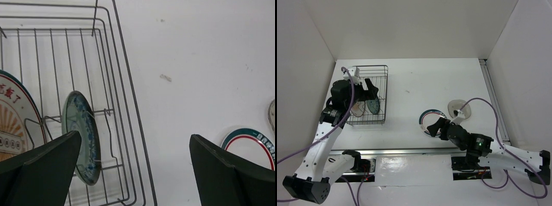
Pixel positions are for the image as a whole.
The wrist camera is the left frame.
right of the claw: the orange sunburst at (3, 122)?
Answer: Nope
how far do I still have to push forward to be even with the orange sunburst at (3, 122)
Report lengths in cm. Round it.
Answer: Approximately 8 centimeters.
